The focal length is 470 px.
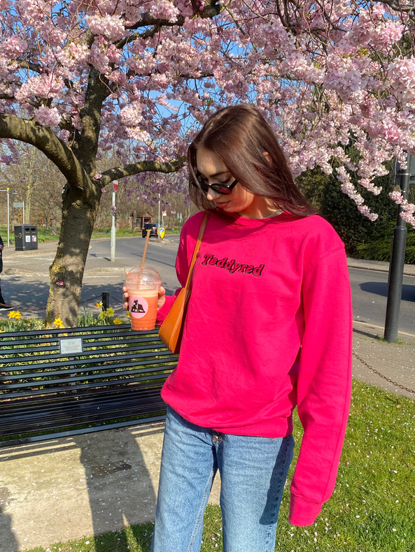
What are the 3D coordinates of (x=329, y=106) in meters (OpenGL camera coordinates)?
(1.52, 2.10, -5.95)

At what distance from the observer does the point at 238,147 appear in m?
1.44

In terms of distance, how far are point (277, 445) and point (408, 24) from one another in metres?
3.87

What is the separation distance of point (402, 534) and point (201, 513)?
1709mm

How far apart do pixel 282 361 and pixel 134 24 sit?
456 cm

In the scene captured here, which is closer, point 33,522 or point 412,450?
point 33,522

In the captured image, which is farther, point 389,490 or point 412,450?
point 412,450

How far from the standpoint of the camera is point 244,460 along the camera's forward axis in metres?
1.43

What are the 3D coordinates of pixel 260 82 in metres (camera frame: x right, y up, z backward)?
(0.79, 2.91, -7.18)

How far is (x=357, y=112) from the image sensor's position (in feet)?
18.1

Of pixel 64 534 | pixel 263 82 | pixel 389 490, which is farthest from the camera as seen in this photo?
pixel 263 82

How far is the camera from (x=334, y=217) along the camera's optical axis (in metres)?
21.7

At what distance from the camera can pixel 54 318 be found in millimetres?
5528

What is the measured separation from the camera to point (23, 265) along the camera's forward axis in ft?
55.2

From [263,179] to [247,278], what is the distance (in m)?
0.31

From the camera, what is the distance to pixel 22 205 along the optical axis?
73.8 feet

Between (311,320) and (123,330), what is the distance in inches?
105

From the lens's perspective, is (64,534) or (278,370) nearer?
(278,370)

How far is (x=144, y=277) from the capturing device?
83.8 inches

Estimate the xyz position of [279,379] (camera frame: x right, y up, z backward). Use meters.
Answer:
(0.22, -0.32, -1.43)

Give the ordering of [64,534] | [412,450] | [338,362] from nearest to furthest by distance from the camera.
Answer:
1. [338,362]
2. [64,534]
3. [412,450]

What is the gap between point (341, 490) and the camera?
3128 mm

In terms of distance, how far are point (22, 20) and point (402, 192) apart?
18.1 feet
